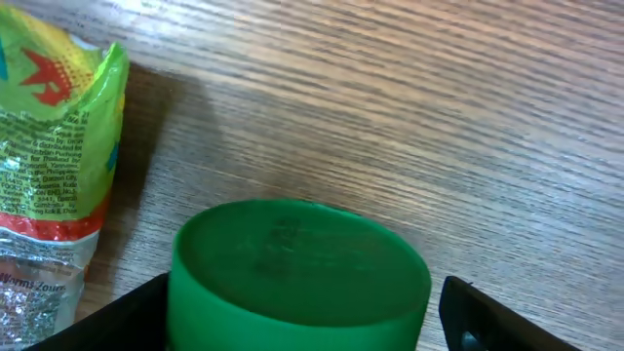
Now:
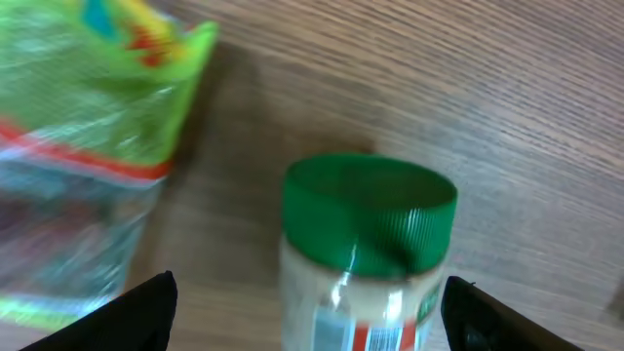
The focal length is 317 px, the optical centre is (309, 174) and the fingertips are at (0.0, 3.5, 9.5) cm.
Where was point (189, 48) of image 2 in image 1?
[97, 74]
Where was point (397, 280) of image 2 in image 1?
out of view
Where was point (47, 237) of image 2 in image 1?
out of view
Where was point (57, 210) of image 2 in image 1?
out of view
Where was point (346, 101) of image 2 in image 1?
[325, 136]
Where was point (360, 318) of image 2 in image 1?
out of view
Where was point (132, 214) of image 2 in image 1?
[59, 278]
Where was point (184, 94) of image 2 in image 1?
[100, 130]
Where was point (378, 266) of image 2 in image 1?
out of view
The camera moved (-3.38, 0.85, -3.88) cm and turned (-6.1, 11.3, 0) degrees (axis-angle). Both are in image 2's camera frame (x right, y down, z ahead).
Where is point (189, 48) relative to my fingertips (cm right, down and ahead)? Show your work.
Match in image 1: (97, 74)
Lens distortion: small
Without the rotation = (97, 74) rotated by (6.1, -11.3, 0) degrees = (-23, 13)
Disparity in x = -23 - 189 = -212 px
Pixels from centre = -23 - 309 = -332 px
Depth = (focal length * move right - pixels from centre * move ahead) / disparity = (317 * (-3.38) - (-332) * (-3.88)) / (-212) = (-1071.46 - 1288.16) / (-212) = -2359.62 / (-212) = 11.1 cm
Right of the camera = (x - centre x) * depth / focal length = (189 - 309) * 11.1 / 317 = -4.2 cm
Down from the camera = (y - centre y) * depth / focal length = (48 - 174) * 11.1 / 317 = -4.4 cm
From the fingertips = (right, down, depth) - fingertips = (-4.2, -4.4, 11.1) - (0.0, 3.5, 9.5) = (-4.2, -7.9, 1.6) cm
Between the fingers? no
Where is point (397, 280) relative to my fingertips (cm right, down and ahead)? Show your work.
Match in image 1: out of view, so can't triangulate
Depth by eye ~ 10.2 cm
Right of the camera = (x - centre x) * depth / focal length = (397 - 309) * 10.2 / 317 = 2.8 cm
Down from the camera = (y - centre y) * depth / focal length = (280 - 174) * 10.2 / 317 = 3.4 cm
From the fingertips = (right, down, depth) - fingertips = (2.8, 3.4, 10.2) - (0.0, 3.5, 9.5) = (2.8, -0.1, 0.7) cm
Between the fingers? maybe
